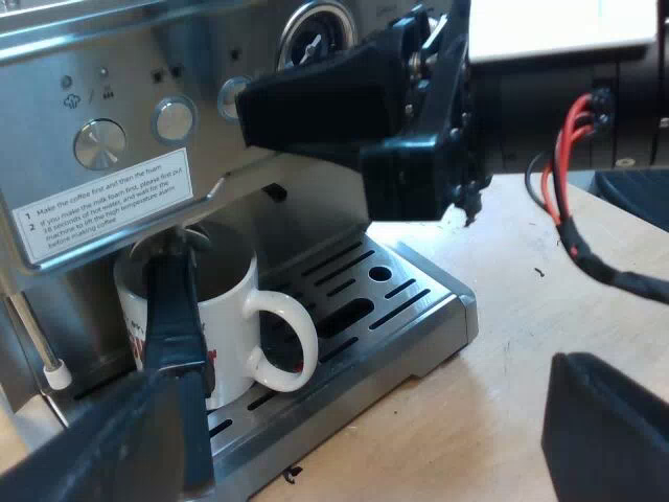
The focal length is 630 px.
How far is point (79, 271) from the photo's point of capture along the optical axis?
374 mm

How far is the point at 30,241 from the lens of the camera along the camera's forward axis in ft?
0.749

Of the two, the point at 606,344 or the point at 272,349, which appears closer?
the point at 272,349

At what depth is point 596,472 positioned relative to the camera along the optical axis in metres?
0.100

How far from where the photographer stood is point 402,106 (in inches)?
8.17

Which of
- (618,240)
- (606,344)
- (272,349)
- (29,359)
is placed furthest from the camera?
(618,240)

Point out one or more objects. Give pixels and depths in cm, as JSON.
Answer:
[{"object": "white mug", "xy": [226, 314], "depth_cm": 35.6}, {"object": "dark handle", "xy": [172, 314], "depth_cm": 27.0}, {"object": "round buttons", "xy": [174, 118], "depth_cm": 24.4}, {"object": "thin steam wand", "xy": [37, 340], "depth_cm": 35.8}, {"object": "espresso machine", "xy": [105, 63], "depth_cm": 21.4}, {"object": "tabletop", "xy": [492, 408], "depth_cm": 48.7}]

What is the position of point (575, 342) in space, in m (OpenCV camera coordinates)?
(0.199, 0.064, 0.546)

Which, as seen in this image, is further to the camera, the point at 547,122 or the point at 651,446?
the point at 547,122

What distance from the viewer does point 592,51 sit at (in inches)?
6.81

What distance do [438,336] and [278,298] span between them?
0.547 ft

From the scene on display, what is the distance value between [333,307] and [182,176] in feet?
0.780

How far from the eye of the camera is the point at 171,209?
0.870 ft

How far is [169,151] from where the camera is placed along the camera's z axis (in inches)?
9.82

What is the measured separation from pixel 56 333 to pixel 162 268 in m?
0.136

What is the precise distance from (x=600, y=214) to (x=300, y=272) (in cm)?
36.8

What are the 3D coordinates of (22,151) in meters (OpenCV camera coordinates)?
(-0.105, -0.038, 0.210)

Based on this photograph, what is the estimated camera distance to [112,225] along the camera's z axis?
0.249m
